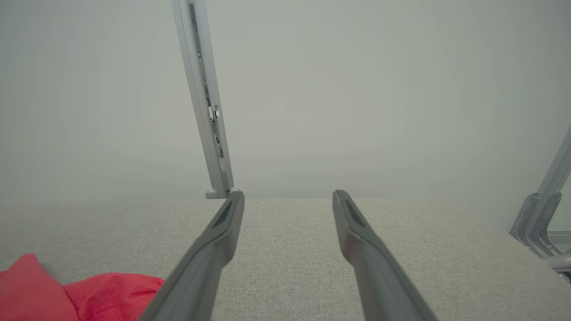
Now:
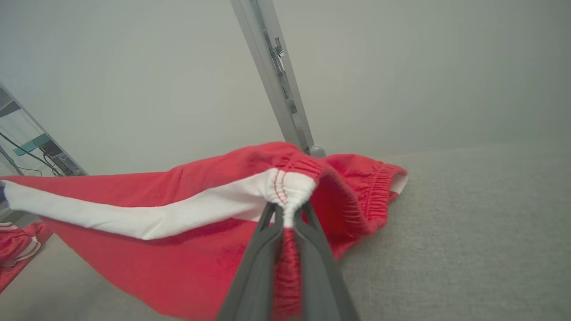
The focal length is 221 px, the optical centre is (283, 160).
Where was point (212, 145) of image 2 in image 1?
[137, 176]
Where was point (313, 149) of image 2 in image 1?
[232, 189]
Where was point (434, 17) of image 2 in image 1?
[317, 113]
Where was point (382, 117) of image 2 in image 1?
[285, 171]
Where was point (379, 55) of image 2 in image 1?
[285, 129]
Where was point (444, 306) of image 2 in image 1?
[280, 261]
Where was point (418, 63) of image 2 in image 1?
[308, 138]
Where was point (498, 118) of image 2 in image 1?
[355, 180]
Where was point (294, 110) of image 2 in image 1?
[221, 155]
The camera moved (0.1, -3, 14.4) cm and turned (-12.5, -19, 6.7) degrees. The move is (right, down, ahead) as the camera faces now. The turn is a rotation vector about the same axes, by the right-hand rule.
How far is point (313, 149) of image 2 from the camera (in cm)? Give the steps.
Match in image 1: (232, 189)
Lens distortion: small
Without the rotation = (232, 189) rotated by (12.5, 19, -6.7) degrees = (307, 141)
Disparity in y = 141 − 149 = -8 px, too small to triangulate
Depth by eye ≈ 59.5 cm
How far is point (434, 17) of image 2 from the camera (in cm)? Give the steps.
Match in image 1: (317, 113)
Lens distortion: too large to triangulate
Depth by eye ≈ 35.9 cm
